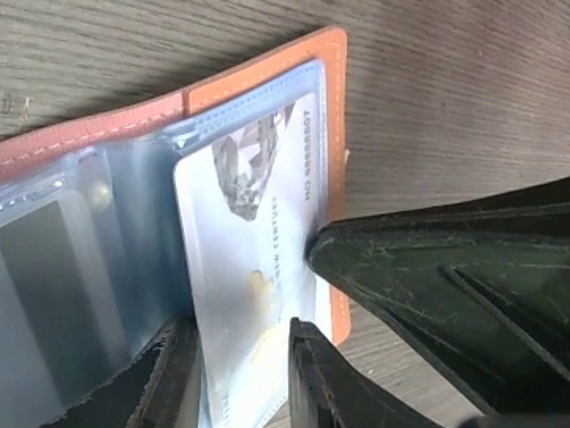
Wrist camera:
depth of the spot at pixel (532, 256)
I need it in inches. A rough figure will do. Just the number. 6
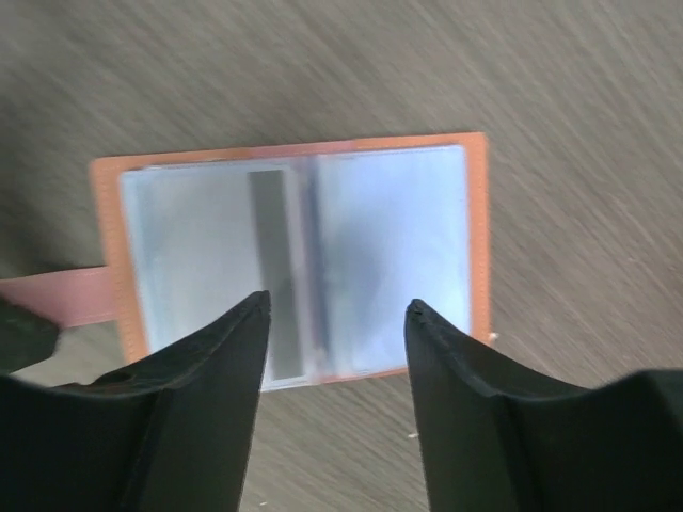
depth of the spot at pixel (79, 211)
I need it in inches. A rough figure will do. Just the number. 6
